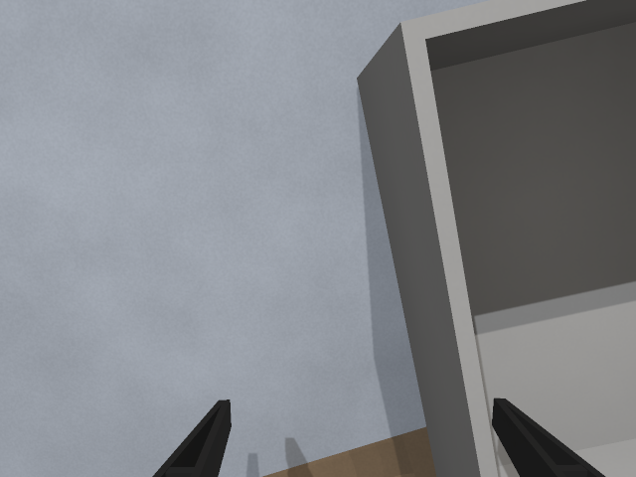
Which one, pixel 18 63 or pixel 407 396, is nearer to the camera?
pixel 18 63

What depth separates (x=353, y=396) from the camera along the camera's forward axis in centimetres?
14.0

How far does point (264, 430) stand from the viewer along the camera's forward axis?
142 mm

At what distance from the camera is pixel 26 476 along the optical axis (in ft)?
0.48

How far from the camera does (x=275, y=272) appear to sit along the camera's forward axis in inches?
5.18

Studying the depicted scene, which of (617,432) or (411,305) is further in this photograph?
(617,432)

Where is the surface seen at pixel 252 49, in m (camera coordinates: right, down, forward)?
(-0.017, -0.048, 0.118)

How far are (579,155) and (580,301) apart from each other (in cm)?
4.0

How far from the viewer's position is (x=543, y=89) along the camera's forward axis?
11.7 cm

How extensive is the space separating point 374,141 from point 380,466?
0.10 m

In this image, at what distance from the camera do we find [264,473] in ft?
0.48

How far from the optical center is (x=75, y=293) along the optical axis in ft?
0.43

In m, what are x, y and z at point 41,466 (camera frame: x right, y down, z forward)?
(-0.086, 0.071, 0.145)

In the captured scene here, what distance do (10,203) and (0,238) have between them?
1.0 centimetres

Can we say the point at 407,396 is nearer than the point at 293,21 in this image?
No

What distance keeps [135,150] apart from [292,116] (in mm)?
43

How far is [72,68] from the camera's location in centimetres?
11.9
